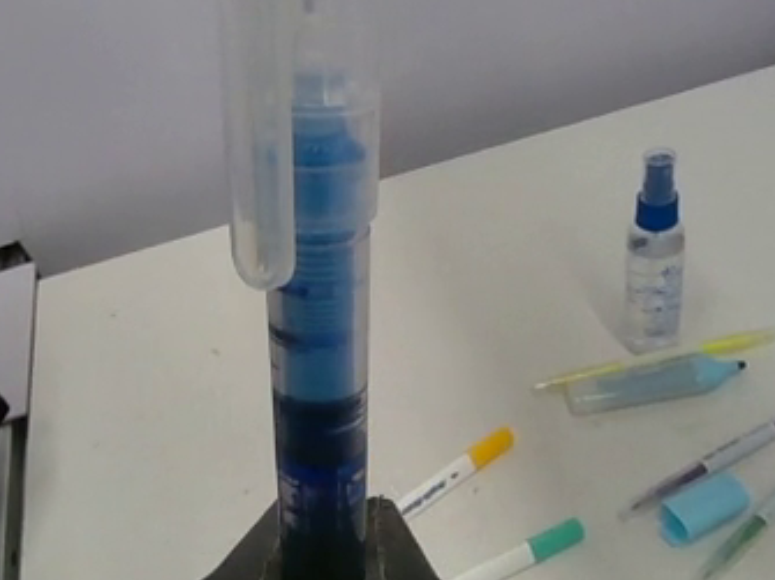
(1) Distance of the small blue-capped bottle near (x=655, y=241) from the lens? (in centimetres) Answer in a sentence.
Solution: The small blue-capped bottle near (x=655, y=241) is at a depth of 49.7 centimetres.
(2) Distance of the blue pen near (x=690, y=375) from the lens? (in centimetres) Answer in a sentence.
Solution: The blue pen near (x=690, y=375) is at a depth of 52.6 centimetres.
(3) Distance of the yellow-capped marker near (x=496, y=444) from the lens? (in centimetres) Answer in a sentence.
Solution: The yellow-capped marker near (x=496, y=444) is at a depth of 52.0 centimetres.
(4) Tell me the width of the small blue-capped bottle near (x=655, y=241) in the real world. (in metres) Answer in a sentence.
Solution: A grasp on the small blue-capped bottle near (x=655, y=241) requires a jaw opening of about 0.030 metres.
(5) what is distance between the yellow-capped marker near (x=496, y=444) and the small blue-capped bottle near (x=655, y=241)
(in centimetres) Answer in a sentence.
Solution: Measured in 3D, the distance from the yellow-capped marker near (x=496, y=444) to the small blue-capped bottle near (x=655, y=241) is 14.3 centimetres.
